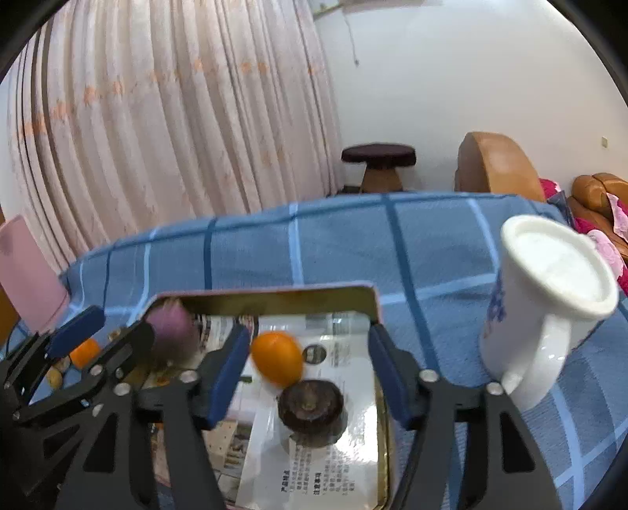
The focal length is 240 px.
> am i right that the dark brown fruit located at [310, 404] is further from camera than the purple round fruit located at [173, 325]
no
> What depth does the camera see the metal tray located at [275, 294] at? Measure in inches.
~7.3 in
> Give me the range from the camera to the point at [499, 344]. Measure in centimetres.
~11.4 cm
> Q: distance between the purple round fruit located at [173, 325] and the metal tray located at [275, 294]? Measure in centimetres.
~8.7 cm
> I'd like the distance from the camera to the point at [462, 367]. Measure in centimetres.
~14.0 cm
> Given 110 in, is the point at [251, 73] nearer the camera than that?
yes
